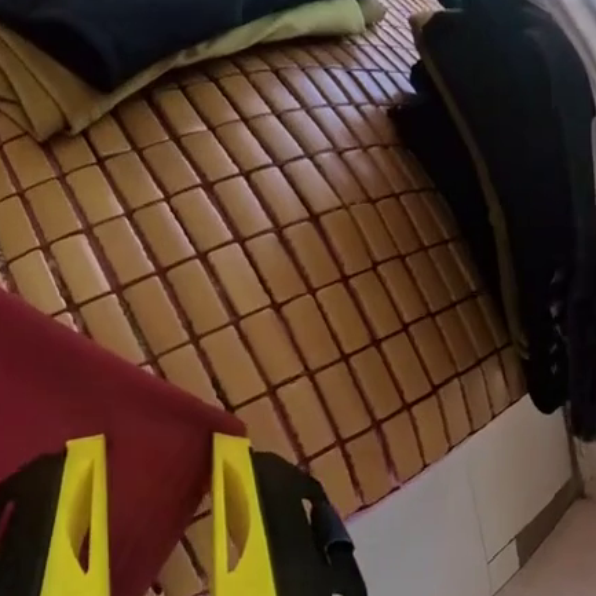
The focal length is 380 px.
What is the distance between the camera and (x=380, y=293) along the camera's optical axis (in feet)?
0.683

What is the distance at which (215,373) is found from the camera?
0.157 metres

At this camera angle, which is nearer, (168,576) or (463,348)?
(168,576)

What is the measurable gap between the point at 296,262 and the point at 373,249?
49mm

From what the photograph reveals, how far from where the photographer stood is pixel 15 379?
4.60 inches

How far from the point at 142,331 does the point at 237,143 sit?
114 millimetres

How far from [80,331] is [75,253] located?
0.118ft

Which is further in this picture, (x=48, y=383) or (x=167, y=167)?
(x=167, y=167)

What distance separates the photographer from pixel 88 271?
150 millimetres

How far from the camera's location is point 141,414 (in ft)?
0.427

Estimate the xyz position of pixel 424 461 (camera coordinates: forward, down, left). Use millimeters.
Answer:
(191, 78, -71)

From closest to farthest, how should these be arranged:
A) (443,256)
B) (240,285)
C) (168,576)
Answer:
(168,576) → (240,285) → (443,256)

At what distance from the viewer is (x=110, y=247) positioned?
158mm

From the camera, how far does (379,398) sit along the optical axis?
0.617 feet

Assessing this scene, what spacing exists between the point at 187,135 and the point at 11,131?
0.091 metres

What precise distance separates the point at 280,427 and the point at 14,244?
143 millimetres

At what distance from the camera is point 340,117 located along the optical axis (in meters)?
0.246

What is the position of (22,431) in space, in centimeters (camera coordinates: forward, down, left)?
(11.2, 4.5, 10.2)

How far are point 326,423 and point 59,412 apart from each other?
11.6 cm

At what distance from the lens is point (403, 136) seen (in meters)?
0.264

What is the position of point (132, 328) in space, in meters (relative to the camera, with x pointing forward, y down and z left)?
(0.149, 0.010, 0.067)

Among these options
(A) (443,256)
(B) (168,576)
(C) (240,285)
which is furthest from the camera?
(A) (443,256)
